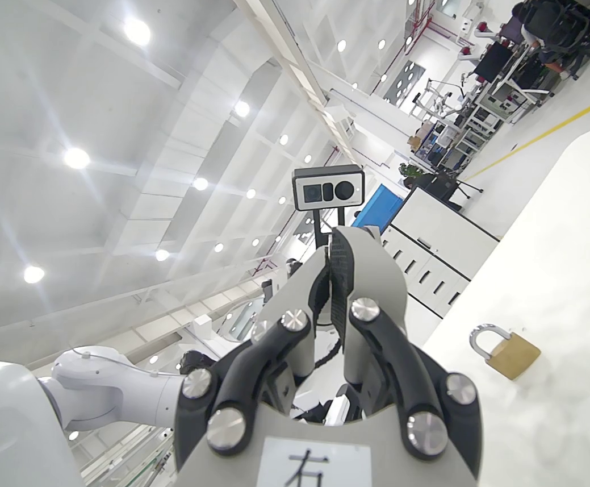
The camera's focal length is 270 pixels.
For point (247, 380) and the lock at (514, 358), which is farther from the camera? lock at (514, 358)
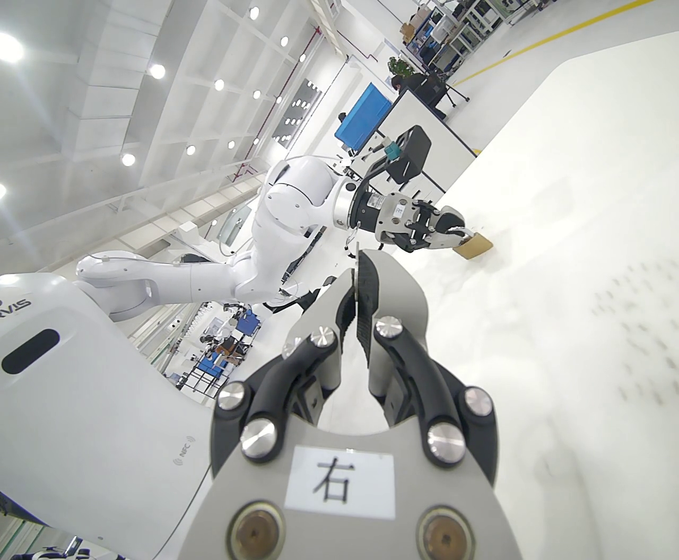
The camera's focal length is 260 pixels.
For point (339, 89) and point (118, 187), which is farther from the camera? point (339, 89)
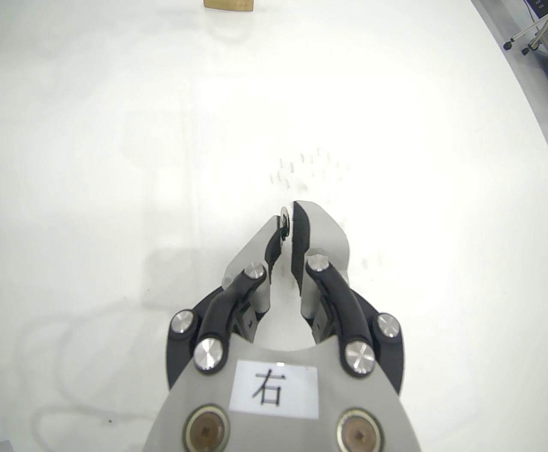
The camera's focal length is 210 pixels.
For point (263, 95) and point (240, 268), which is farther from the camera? point (263, 95)
